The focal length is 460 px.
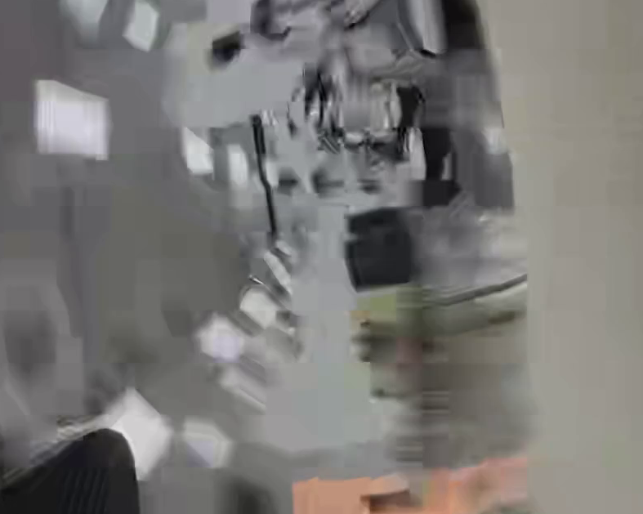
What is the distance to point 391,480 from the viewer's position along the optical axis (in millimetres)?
6963

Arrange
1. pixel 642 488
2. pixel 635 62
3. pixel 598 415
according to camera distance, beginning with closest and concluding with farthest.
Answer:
pixel 635 62 < pixel 642 488 < pixel 598 415

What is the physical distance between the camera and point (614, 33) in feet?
1.391

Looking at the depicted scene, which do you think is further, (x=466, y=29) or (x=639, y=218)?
(x=466, y=29)

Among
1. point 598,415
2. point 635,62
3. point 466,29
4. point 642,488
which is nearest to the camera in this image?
point 635,62

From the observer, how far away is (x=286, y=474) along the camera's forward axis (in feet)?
23.496

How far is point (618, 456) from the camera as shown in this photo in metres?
0.614

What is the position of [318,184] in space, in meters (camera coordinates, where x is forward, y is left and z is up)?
(3.877, 0.033, 0.608)

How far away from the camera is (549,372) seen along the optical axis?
0.951 m

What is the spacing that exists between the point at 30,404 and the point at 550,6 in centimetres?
356.7

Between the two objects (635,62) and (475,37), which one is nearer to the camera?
(635,62)

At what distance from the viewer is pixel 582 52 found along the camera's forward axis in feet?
1.703

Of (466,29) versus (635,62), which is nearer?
(635,62)

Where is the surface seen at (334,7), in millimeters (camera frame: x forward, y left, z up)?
(2341, -38, 1381)

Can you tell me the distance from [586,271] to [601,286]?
5.9 centimetres

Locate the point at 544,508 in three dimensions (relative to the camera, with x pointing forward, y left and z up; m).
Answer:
(1.055, -0.572, -0.707)

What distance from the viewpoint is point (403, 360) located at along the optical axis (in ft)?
22.392

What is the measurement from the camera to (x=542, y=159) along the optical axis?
793 millimetres

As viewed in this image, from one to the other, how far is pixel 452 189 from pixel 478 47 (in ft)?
4.938

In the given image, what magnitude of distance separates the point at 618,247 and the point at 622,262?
0.023 m

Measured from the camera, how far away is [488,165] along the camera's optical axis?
9.577 ft

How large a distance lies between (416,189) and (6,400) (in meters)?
3.475

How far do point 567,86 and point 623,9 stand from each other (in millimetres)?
218
